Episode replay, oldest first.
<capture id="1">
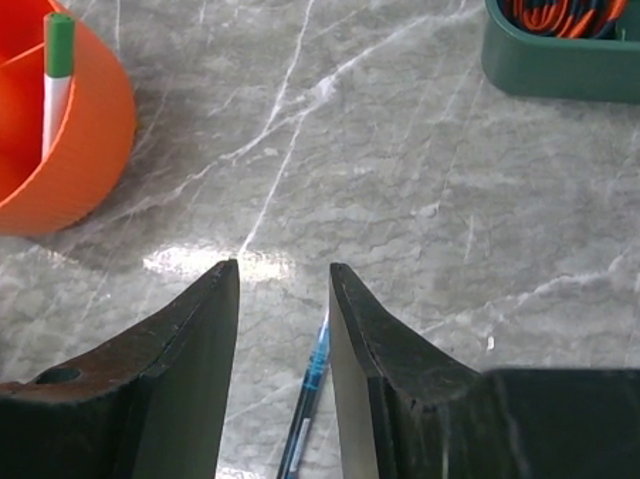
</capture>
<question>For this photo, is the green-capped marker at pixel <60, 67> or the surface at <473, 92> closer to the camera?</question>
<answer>the green-capped marker at pixel <60, 67></answer>
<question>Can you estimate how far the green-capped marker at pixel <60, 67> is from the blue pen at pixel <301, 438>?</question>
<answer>9.3 inches</answer>
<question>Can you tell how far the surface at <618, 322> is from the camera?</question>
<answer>12.3 inches</answer>
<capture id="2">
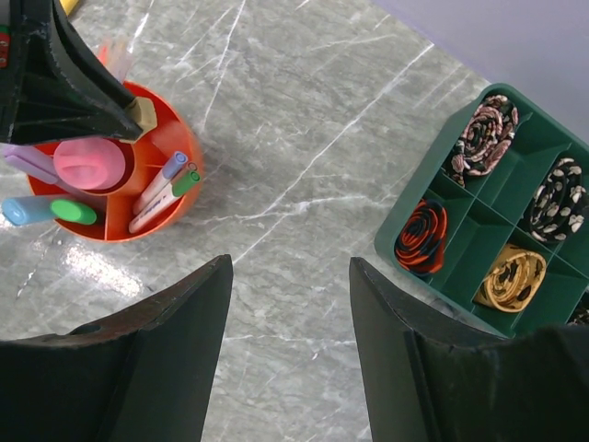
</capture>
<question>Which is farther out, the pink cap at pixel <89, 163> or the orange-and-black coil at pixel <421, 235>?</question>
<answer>the orange-and-black coil</answer>
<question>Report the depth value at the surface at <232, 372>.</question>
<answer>17.2 inches</answer>
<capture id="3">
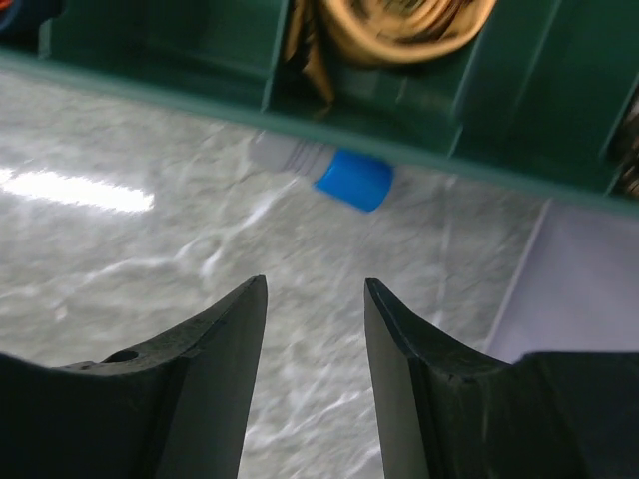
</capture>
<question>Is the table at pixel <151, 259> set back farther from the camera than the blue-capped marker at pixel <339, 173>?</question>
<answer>yes</answer>
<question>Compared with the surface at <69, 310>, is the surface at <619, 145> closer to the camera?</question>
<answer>yes</answer>
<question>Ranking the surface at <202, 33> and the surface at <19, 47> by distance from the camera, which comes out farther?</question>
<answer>the surface at <202, 33></answer>
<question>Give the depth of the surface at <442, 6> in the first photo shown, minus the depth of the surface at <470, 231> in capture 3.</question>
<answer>5.2 inches</answer>
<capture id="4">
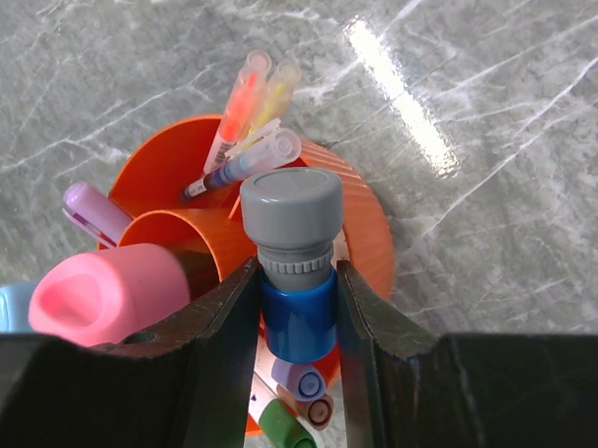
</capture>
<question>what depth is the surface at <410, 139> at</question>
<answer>9.2 inches</answer>
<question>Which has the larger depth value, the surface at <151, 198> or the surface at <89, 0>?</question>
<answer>the surface at <89, 0></answer>
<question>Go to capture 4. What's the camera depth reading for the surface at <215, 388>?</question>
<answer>2.9 inches</answer>
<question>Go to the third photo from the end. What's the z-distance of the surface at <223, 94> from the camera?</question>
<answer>17.1 inches</answer>
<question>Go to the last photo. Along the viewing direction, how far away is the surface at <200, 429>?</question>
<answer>2.8 inches</answer>
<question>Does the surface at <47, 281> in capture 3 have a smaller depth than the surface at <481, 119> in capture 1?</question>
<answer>yes</answer>
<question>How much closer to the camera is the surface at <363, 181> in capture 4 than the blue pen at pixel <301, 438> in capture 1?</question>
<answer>3.6 inches</answer>
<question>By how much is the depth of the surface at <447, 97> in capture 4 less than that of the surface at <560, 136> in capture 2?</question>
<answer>7.4 inches</answer>
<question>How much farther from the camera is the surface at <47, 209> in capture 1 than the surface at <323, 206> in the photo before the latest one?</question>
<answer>3.8 inches</answer>
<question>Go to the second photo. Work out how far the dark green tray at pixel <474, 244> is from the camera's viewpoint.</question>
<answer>18.2 inches</answer>
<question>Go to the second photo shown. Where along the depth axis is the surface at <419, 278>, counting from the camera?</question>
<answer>15.4 inches</answer>
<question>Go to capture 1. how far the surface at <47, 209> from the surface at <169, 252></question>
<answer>3.1 inches</answer>
